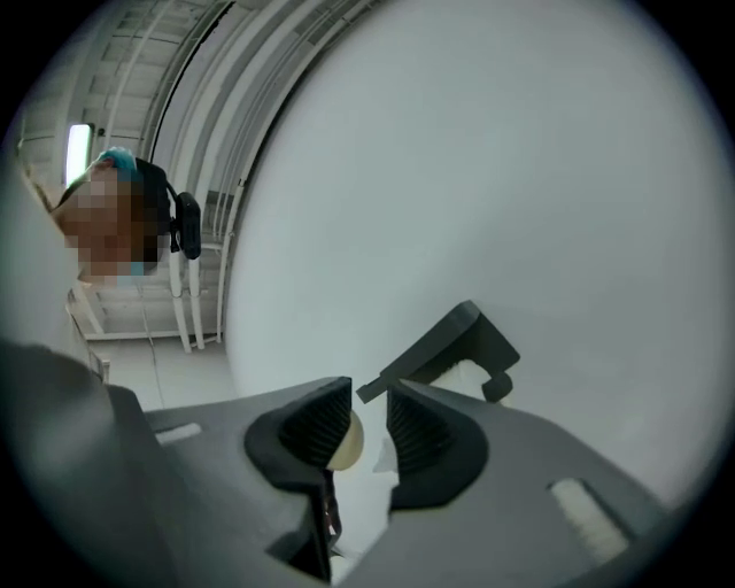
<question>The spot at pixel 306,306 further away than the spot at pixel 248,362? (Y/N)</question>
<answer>N</answer>
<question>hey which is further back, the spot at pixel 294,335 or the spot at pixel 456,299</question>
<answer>spot at pixel 294,335</answer>
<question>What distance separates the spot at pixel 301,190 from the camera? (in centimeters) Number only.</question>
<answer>52.4</answer>
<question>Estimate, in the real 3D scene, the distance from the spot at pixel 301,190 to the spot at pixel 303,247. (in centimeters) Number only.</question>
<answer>22.6</answer>
